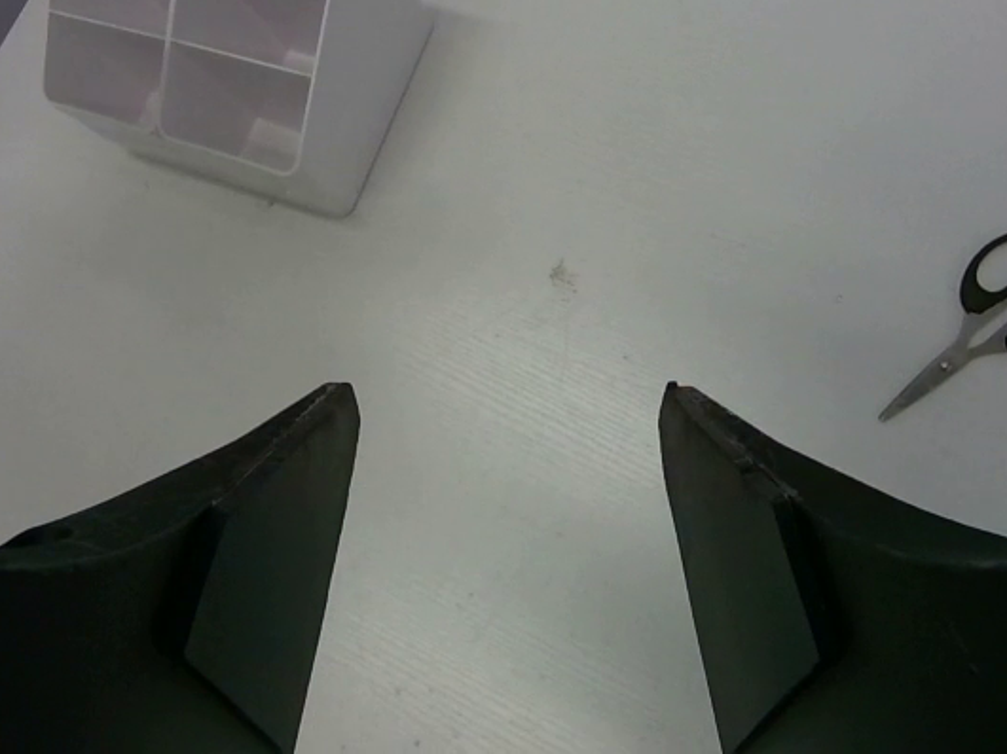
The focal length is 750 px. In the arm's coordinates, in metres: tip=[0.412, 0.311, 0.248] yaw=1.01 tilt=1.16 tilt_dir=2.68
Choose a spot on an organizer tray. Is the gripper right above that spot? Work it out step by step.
Organizer tray: at (368, 72)
Going straight down, the gripper lands at: (620, 474)
Error right in the image ≈ -0.125 m
Error up in the image ≈ 0.218 m
Image right, in the arm's axes = (cos(yaw), sin(yaw)) = (cos(1.01), sin(1.01)) = (0.532, 0.847)
Image up, in the arm's axes = (-sin(yaw), cos(yaw)) = (-0.847, 0.532)
Move = error right * image right + error up * image up = -0.125 * (0.532, 0.847) + 0.218 * (-0.847, 0.532) = (-0.251, 0.010) m
Target = tip + move = (0.412, 0.311) + (-0.251, 0.010) = (0.161, 0.321) m
Length of the move = sqrt((-0.251)^2 + 0.010^2) = 0.251 m
Lined up (within 0.02 m)? 0.251 >= 0.02, so no
